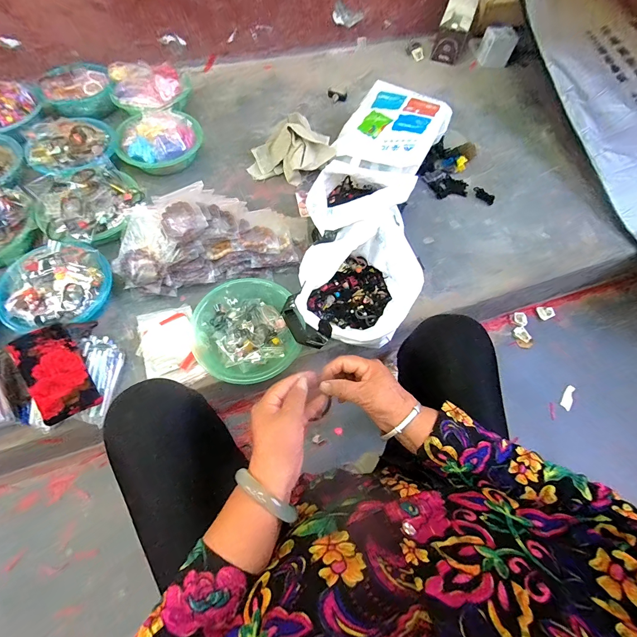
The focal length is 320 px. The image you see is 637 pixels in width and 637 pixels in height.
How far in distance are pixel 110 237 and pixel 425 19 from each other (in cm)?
148.8

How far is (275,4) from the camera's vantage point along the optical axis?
1171 mm

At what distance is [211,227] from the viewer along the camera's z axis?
726 millimetres

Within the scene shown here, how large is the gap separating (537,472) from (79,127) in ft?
4.043

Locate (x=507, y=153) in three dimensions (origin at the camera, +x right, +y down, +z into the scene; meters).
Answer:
(0.625, -0.545, 1.088)

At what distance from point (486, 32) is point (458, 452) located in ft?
5.701

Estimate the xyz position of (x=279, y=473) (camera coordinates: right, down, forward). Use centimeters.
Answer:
(-3.9, 15.3, 31.2)

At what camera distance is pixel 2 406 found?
1.959ft

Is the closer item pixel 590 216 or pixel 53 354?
pixel 53 354

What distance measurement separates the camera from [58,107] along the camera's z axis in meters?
0.969

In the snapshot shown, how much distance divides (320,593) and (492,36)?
1872mm

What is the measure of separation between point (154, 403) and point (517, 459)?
450 mm

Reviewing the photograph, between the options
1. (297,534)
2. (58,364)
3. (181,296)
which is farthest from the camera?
(181,296)

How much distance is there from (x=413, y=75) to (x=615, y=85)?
0.725 metres

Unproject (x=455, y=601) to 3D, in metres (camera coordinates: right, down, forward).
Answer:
(0.083, 0.172, 0.192)

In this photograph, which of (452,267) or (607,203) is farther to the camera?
(607,203)

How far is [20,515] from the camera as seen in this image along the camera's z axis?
71.8 centimetres

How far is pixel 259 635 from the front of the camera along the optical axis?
0.679ft

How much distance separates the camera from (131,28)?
109.1 cm

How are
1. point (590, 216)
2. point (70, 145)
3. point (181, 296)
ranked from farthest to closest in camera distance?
1. point (590, 216)
2. point (70, 145)
3. point (181, 296)

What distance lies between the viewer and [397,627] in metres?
0.187

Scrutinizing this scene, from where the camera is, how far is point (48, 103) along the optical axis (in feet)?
3.143

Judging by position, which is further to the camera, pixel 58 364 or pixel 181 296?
pixel 181 296
